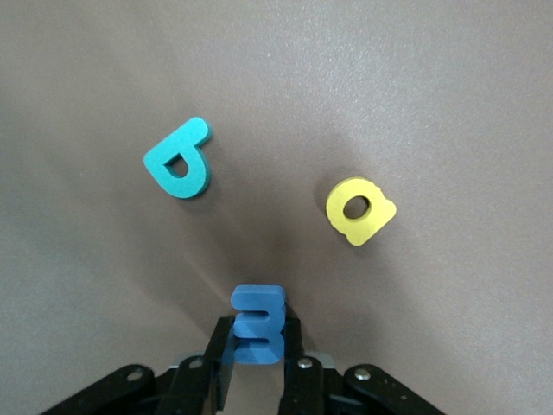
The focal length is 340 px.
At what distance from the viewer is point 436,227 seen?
143mm

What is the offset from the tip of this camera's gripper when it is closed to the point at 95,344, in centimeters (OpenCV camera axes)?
(-8.1, 0.4, 0.1)

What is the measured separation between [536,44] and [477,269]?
0.091 m

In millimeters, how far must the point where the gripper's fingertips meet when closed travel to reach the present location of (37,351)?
112

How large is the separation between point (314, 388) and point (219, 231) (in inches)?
3.00

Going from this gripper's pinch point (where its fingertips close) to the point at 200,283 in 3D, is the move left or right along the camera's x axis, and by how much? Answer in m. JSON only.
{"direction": "left", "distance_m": 0.026}

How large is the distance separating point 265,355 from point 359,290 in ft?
0.172

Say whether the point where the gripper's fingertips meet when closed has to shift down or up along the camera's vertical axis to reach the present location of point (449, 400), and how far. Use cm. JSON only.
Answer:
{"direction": "down", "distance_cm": 2.9}

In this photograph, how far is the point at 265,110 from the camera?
137 mm

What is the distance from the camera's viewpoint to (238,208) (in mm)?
147

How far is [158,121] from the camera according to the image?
5.54 inches

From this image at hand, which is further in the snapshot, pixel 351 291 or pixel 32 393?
pixel 32 393

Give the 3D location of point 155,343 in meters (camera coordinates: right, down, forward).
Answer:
(-0.060, 0.065, 0.163)

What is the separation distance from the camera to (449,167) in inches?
5.41

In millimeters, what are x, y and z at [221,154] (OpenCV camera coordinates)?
(-24, -24, 142)

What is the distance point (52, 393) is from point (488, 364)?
0.714ft

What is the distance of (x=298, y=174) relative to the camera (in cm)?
14.2

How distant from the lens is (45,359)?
169 millimetres

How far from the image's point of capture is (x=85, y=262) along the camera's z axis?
0.512 feet

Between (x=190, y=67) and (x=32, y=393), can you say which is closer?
(x=190, y=67)

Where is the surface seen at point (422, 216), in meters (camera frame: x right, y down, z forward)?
(0.061, 0.002, 0.142)

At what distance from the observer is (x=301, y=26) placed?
130 millimetres

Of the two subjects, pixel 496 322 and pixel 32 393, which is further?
pixel 32 393

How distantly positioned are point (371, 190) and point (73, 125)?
5.10 inches

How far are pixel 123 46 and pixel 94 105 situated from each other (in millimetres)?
27
